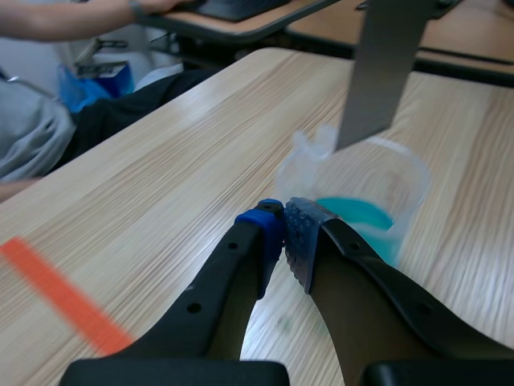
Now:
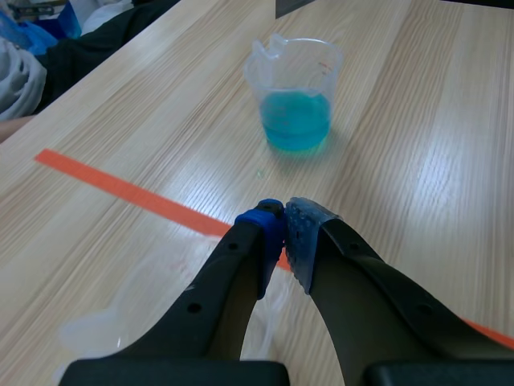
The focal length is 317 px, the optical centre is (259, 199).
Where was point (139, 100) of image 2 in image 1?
[145, 183]
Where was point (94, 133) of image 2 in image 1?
[78, 223]
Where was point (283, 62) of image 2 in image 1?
[334, 163]
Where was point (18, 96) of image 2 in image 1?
[34, 154]
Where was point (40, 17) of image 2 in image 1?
[100, 75]
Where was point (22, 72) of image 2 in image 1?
[46, 131]
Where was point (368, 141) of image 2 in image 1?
[454, 290]
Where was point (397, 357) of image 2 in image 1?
on the gripper
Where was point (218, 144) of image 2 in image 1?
hidden
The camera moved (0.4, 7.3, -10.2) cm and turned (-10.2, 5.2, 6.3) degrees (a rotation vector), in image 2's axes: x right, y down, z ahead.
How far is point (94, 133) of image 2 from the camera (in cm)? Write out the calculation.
Match in image 1: (78, 223)
Lens distortion: small
Without the rotation = (78, 223) rotated by (10.2, -5.2, -6.3) degrees = (39, 189)
Parallax in y = 189 - 133 = 56 px
Pixels from centre = 189 - 199 = -10 px
Depth = (focal length · move down - pixels from centre · move ahead) / parallax = (317 · 7.3 - (-10) · (-10.2)) / 56 = (2314.1 - 102) / 56 = 2212.1 / 56 = 39.5 cm
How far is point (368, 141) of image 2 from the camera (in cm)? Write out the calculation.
Match in image 1: (454, 290)
Lens distortion: small
Without the rotation = (454, 290) rotated by (10.2, -5.2, -6.3) degrees = (417, 210)
Parallax in y = 210 - 141 = 69 px
Pixels from centre = 210 - 199 = 11 px
Depth = (focal length · move down - pixels from centre · move ahead) / parallax = (317 · 7.3 - 11 · (-10.2)) / 69 = (2314.1 - (-112.2)) / 69 = 2426.3 / 69 = 35.2 cm
